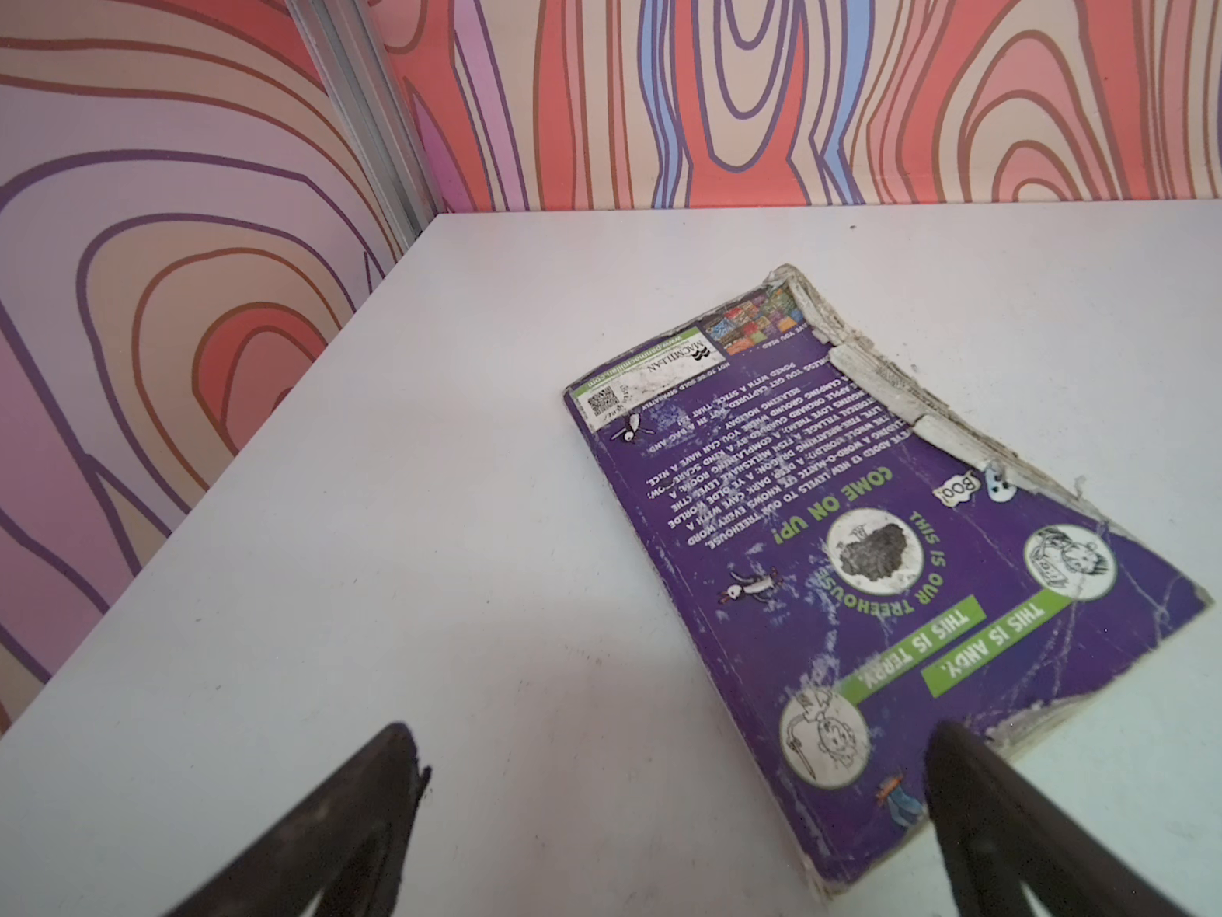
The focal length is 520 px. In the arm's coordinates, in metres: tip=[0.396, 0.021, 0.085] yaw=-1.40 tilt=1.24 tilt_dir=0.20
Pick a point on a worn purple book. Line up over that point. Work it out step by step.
Worn purple book: at (896, 584)
Going straight down, the gripper lands at: (684, 846)
Gap right in the picture ≈ 0.069 m
Gap up in the picture ≈ 0.057 m
Picture right, in the arm's axes = (cos(yaw), sin(yaw)) = (cos(-1.40), sin(-1.40)) = (0.170, -0.985)
Picture up, in the arm's axes = (-sin(yaw), cos(yaw)) = (0.985, 0.170)
Move = gap right × picture right + gap up × picture up = 0.069 × (0.170, -0.985) + 0.057 × (0.985, 0.170) = (0.068, -0.058) m
New position = tip + move = (0.396, 0.021) + (0.068, -0.058) = (0.464, -0.037) m
Length of the move = √(0.068² + (-0.058)²) = 0.089 m
Lined up to begin with (within 0.02 m)? 0.089 ≥ 0.02, so no
